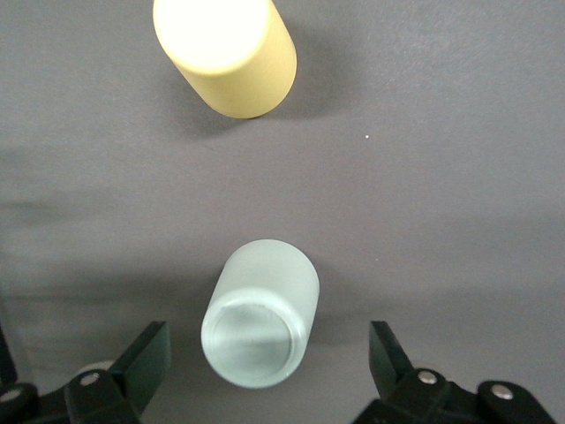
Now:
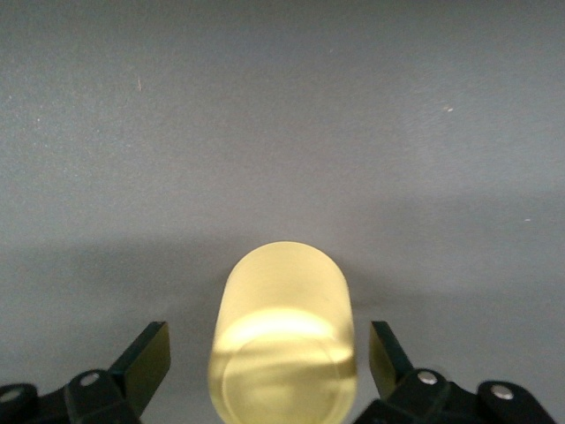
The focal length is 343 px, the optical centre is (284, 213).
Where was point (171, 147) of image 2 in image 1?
out of view
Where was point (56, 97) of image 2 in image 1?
out of view
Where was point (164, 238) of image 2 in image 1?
[135, 12]
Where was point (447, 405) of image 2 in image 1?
on the gripper
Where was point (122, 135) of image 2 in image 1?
out of view
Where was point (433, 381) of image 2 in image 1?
on the gripper
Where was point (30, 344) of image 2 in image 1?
[34, 113]
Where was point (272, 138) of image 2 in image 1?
out of view
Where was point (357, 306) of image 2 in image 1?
[299, 62]
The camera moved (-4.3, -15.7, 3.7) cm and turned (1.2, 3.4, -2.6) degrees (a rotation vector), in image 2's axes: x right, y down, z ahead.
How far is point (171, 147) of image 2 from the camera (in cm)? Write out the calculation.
Same point in image 1: out of view, so can't triangulate
Depth by eye ≈ 19.5 cm
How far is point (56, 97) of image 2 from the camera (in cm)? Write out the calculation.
Same point in image 1: out of view, so can't triangulate
Depth by eye ≈ 19.1 cm
